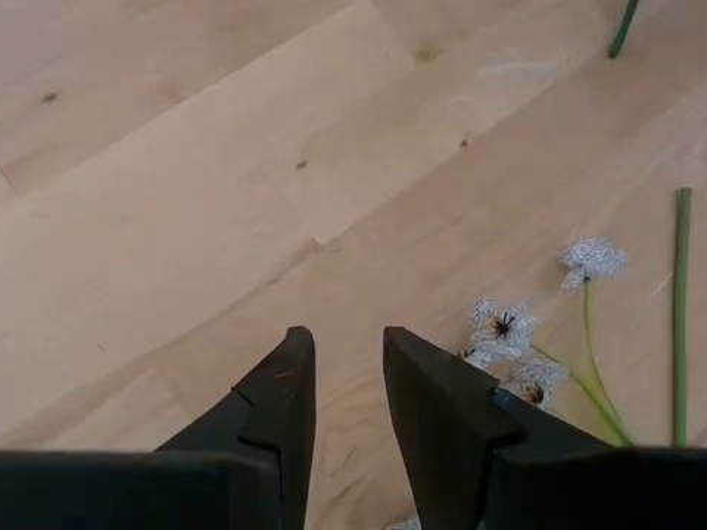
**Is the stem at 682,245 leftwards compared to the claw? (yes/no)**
no

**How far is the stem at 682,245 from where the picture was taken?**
25.5 centimetres

